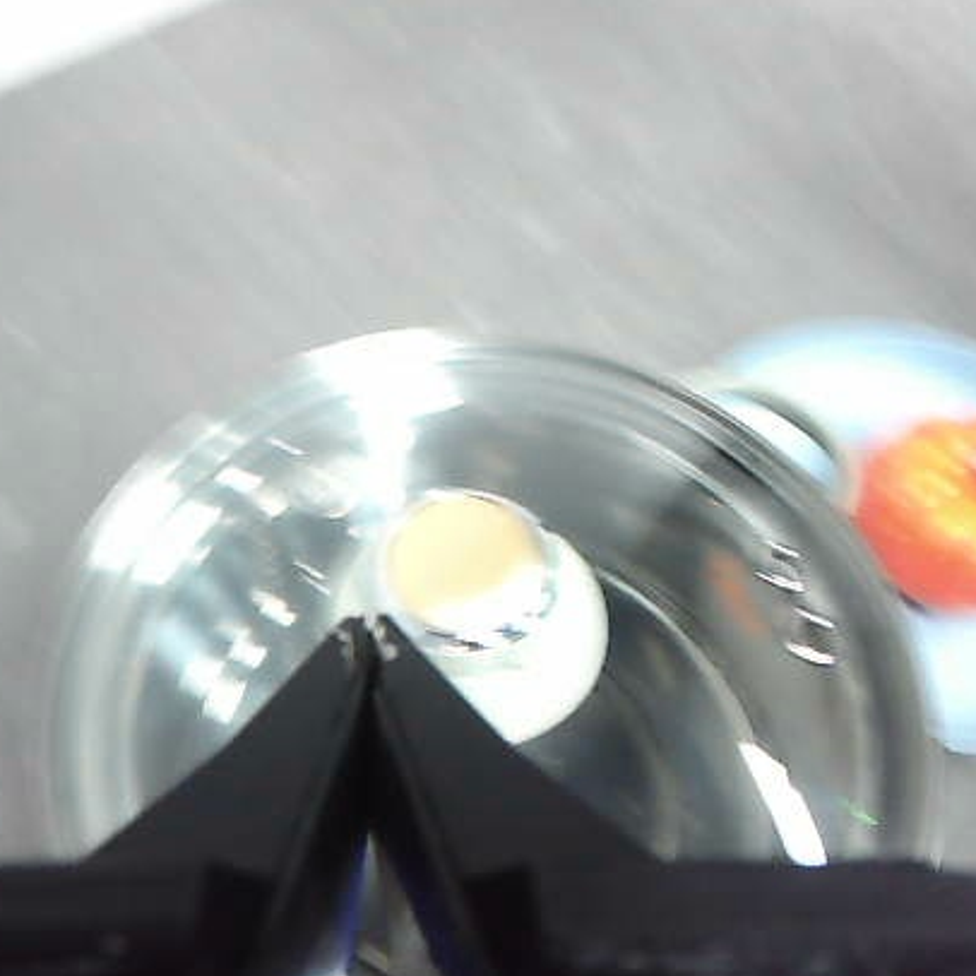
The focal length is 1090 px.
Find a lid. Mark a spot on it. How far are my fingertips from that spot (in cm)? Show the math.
Where the fingertips would meet: pixel (366, 652), depth ≈ 13.3 cm
Lid: pixel (741, 724), depth ≈ 35.1 cm
Forward = object depth − fingertip depth = 35.1 − 13.3 = 21.8 cm
Right of the fingertips ≈ 12.0 cm
Down from the fingertips ≈ 6.7 cm
Distance = √(forward² + right² + down²) = √(21.8² + 12.0² + 6.7²) = 25.8 cm
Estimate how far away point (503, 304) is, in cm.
57.1
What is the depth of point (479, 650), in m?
0.25
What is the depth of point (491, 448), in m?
0.38
